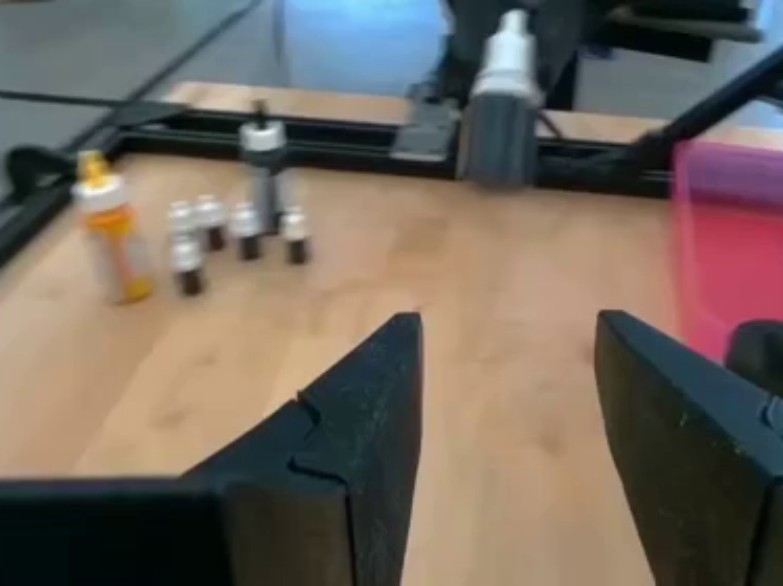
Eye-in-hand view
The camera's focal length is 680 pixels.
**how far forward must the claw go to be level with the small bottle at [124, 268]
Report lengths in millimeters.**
348 millimeters.

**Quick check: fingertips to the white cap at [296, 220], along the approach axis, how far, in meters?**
0.404 meters.

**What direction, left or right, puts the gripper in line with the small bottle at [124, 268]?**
Left.

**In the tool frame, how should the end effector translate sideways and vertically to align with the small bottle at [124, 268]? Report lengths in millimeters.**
242 millimeters to the left / 147 millimeters down.

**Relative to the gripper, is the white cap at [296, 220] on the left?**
Yes.

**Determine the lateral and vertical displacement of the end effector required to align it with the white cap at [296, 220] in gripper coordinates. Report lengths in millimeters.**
127 millimeters to the left / 130 millimeters down.

